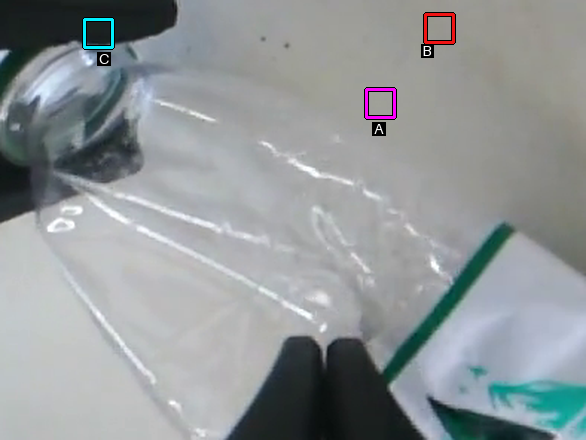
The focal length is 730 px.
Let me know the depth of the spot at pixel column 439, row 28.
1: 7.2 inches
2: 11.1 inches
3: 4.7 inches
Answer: 3
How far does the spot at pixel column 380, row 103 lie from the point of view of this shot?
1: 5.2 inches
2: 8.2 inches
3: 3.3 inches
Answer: 1
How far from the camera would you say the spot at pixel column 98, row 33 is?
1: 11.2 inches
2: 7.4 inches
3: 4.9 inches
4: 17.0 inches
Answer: 3
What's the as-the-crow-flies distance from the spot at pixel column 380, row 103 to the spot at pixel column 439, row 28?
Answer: 0.7 inches
